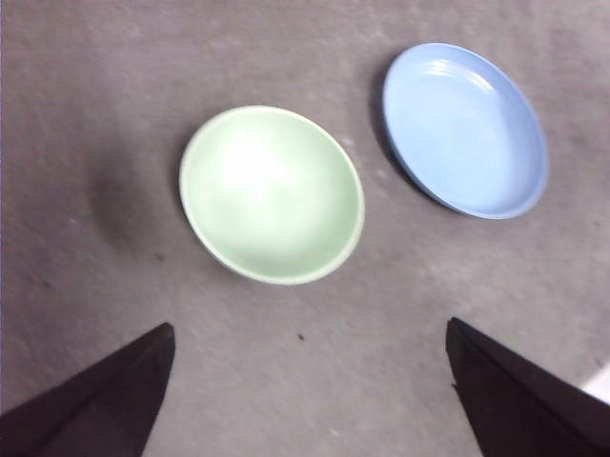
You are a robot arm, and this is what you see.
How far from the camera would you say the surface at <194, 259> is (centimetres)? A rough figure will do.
The surface at <194, 259> sits about 33 centimetres away.

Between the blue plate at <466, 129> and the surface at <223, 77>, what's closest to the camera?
The nearer one is the surface at <223, 77>.

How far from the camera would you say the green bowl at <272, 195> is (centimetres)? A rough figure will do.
Somewhere near 36 centimetres.

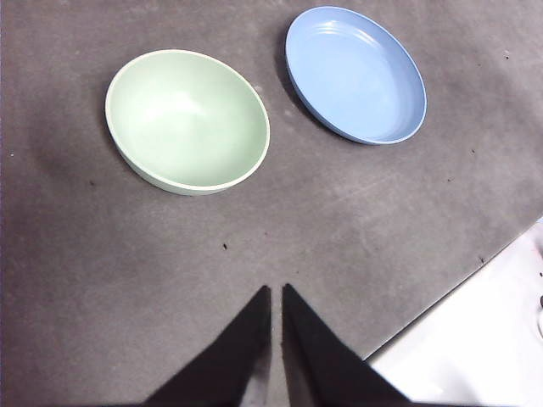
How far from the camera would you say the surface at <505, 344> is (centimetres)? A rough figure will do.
The surface at <505, 344> sits about 44 centimetres away.

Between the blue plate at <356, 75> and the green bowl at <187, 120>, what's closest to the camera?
The nearer one is the green bowl.

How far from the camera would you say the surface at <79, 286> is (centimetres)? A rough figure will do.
Somewhere near 29 centimetres.

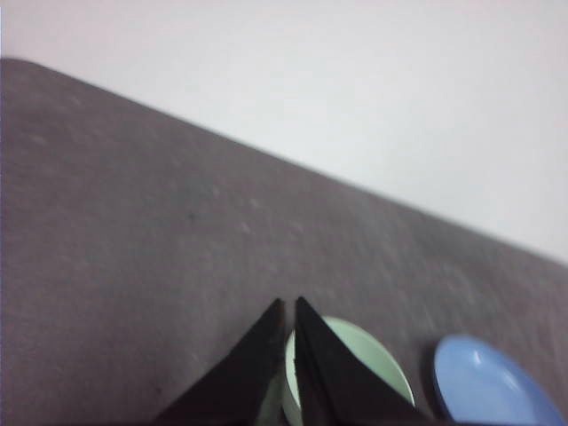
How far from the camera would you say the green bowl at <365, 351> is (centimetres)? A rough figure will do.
The green bowl at <365, 351> sits about 43 centimetres away.

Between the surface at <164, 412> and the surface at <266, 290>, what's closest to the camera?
The nearer one is the surface at <164, 412>.

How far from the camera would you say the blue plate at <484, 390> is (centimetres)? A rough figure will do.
Somewhere near 53 centimetres.

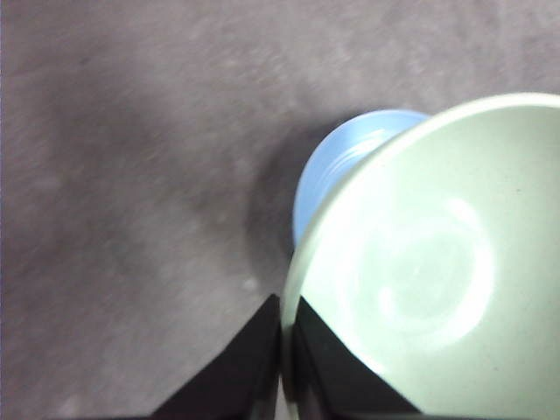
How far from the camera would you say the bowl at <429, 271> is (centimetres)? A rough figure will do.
The bowl at <429, 271> sits about 15 centimetres away.

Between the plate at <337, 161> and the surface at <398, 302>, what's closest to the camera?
The nearer one is the surface at <398, 302>.

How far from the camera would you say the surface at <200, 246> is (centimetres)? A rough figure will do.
Somewhere near 28 centimetres.

